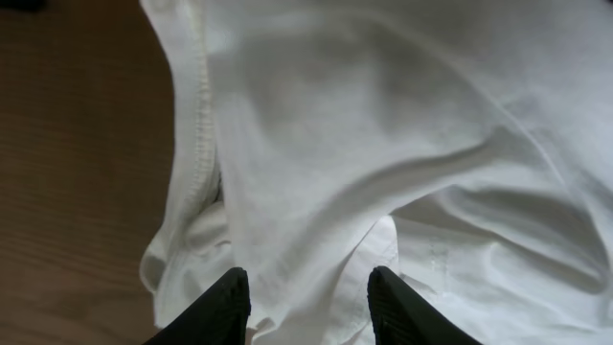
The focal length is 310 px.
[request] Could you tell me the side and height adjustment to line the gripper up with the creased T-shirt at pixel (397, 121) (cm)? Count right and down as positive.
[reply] 3.5, -3.7
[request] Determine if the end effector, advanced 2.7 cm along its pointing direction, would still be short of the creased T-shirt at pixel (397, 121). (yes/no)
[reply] yes
